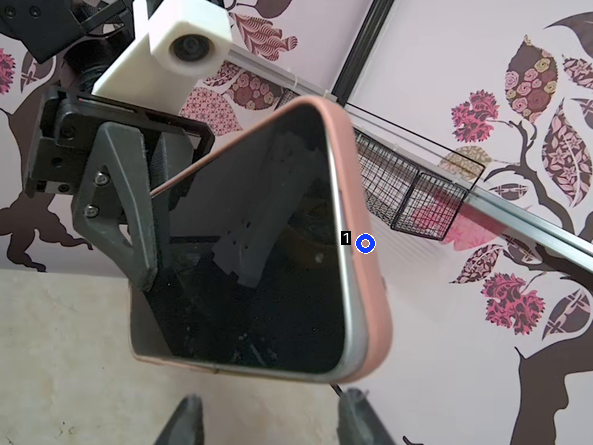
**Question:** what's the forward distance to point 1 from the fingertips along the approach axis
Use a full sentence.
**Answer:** Moving straight along its axis, the tool tip reaches the level of point 1 after 2.1cm.

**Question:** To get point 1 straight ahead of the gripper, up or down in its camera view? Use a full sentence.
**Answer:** As shown by the wrist cam, the gripper reaches point 1 in aim by moving up.

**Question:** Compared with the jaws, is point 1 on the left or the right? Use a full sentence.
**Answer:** Relative to the end effector, point 1 falls on the right.

